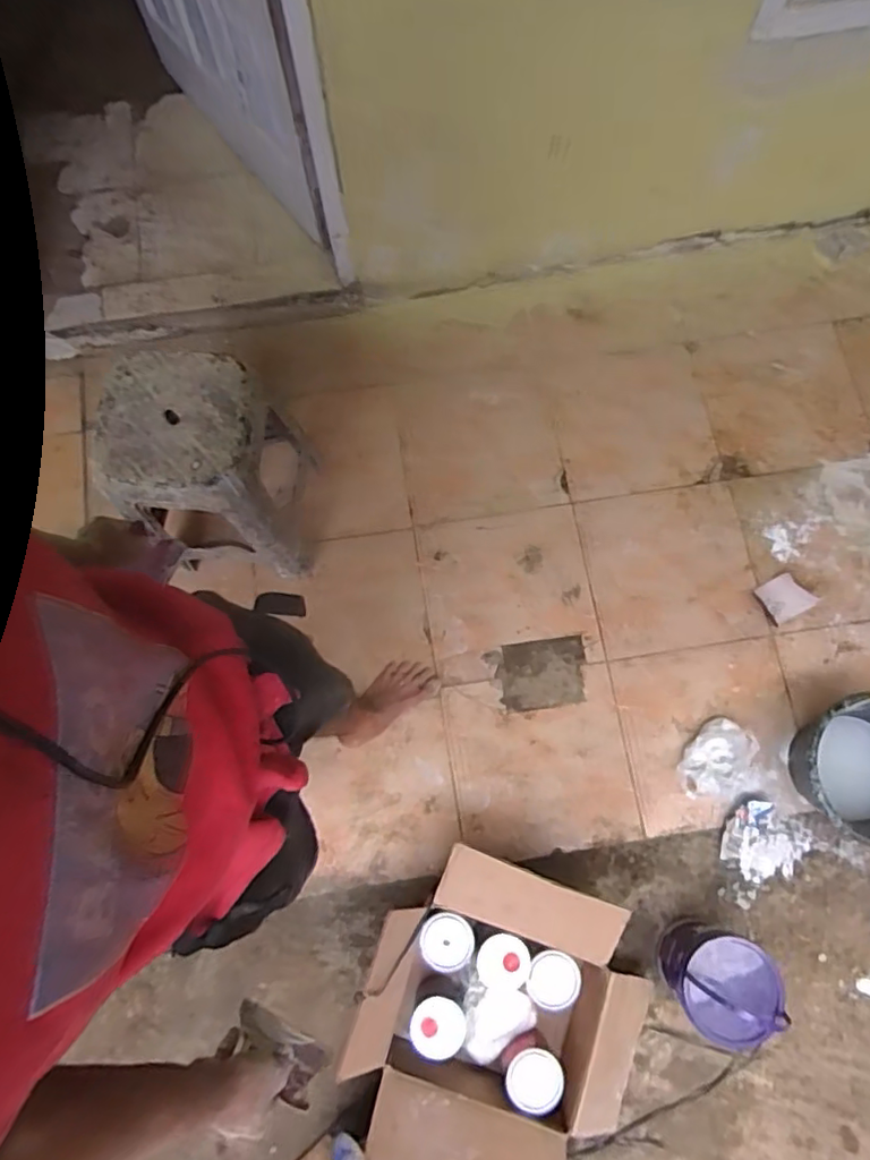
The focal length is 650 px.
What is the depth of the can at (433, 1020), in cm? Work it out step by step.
Endpoints: (436, 975), (436, 1063)
Real size ≈ 16.8 cm
Apparent size = 1063 − 975 = 88 px
Distance = focal length × real size / apparent size = 650 × 16.8 / 88 = 124.1 cm
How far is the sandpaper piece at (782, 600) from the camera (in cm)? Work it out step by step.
Endpoints: (772, 622), (815, 595)
Real size ≈ 12.1 cm
Apparent size = √((815 − 772)² + (622 − 595)²) = 51 px
Distance = focal length × real size / apparent size = 650 × 12.1 / 51 = 154.2 cm
